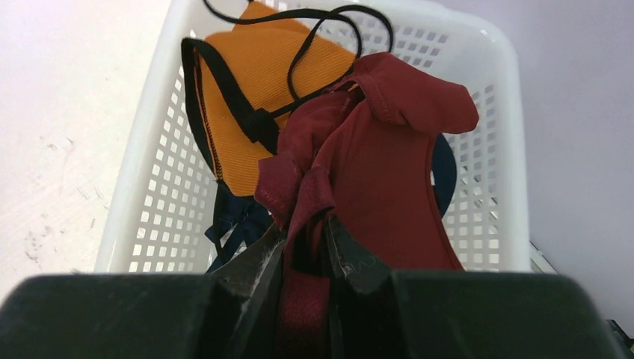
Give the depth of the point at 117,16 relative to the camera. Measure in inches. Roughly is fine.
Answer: 13 inches
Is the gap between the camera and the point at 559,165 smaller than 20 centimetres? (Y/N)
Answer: N
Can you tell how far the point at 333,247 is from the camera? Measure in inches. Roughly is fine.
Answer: 4 inches
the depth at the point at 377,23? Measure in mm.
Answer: 268 millimetres
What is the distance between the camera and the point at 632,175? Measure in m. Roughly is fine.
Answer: 0.25 metres
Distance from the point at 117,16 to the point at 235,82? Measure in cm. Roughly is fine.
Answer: 22 centimetres
